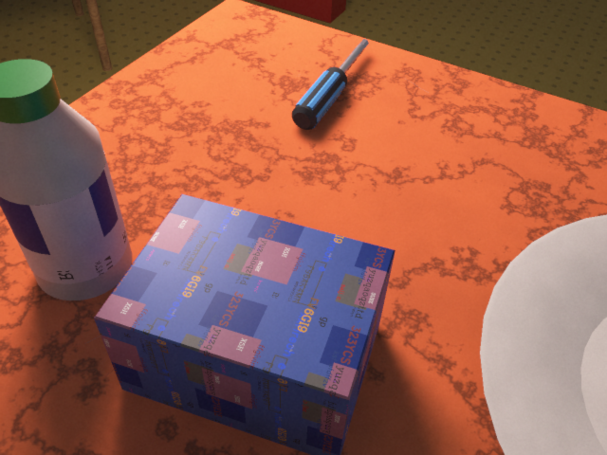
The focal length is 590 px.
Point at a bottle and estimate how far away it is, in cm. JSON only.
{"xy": [58, 188], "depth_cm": 26.6}
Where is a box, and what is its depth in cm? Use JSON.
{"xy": [249, 322], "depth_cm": 24.2}
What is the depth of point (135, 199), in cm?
37.8
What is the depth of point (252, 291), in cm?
25.3
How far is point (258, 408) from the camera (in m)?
0.251
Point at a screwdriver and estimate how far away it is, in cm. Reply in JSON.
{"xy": [324, 92], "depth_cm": 43.2}
